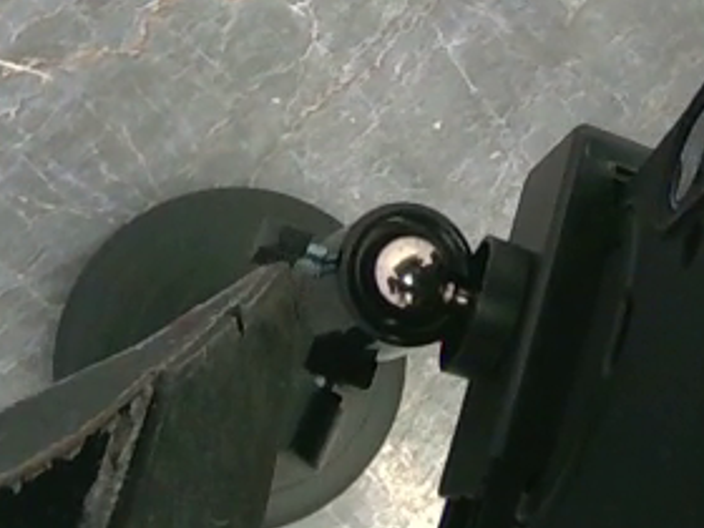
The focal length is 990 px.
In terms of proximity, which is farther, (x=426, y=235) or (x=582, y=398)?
(x=426, y=235)

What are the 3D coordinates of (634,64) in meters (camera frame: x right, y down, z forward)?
(0.123, -0.087, 0.415)

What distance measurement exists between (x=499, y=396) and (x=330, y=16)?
0.24 metres

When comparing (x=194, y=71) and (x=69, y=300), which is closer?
(x=69, y=300)

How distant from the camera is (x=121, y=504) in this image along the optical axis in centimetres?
9.5

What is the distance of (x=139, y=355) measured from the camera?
0.374 feet

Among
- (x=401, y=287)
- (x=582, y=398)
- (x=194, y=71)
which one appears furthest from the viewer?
(x=194, y=71)

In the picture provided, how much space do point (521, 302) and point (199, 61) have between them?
0.22 m

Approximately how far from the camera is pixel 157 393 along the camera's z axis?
10.3 centimetres

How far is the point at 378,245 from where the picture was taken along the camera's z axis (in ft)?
0.59

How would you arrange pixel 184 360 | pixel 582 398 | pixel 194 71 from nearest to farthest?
pixel 184 360
pixel 582 398
pixel 194 71

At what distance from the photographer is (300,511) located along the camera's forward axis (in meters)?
0.34

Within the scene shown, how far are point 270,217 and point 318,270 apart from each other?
15.8 cm

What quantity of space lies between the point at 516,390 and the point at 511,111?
0.25 m

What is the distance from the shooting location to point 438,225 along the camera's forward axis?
18.5 cm

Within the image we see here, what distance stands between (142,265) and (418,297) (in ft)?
0.55

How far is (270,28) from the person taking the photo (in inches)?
14.61

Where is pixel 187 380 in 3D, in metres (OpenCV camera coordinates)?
(-0.017, 0.012, 0.109)

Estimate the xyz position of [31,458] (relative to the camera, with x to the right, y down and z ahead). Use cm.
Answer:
(-2.5, 1.5, 8.6)

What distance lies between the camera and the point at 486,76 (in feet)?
1.29

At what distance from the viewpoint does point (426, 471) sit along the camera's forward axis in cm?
35.9

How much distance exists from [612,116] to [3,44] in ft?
0.76

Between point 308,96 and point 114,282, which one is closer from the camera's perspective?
point 114,282
